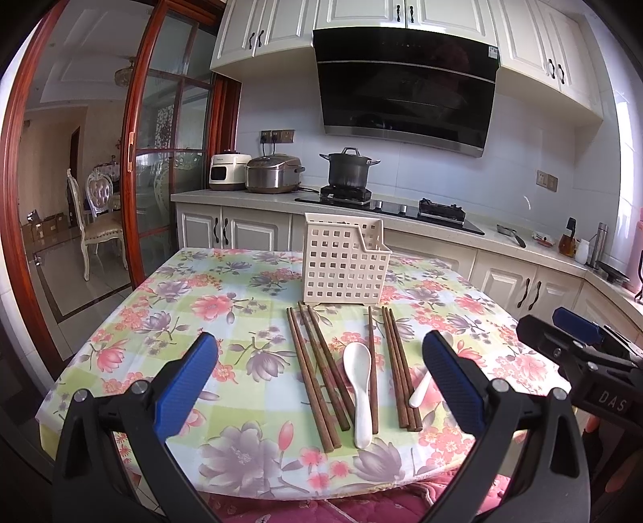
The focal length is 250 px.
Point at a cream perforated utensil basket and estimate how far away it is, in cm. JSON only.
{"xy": [347, 255], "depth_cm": 40.1}
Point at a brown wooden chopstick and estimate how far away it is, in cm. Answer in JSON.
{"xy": [338, 378], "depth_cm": 27.0}
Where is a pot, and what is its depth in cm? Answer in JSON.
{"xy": [349, 169], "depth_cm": 105.8}
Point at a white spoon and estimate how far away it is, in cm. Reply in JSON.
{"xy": [356, 353], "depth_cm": 30.1}
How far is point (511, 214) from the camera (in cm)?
112.6
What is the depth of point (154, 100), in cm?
96.5
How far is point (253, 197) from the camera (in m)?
1.107
